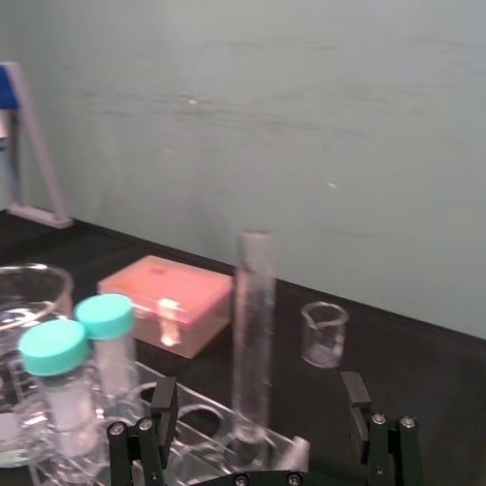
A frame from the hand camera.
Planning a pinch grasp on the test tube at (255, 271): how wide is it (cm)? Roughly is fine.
I'd say 2 centimeters.

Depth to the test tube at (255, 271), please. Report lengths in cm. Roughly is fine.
The test tube at (255, 271) sits about 20 centimeters away.

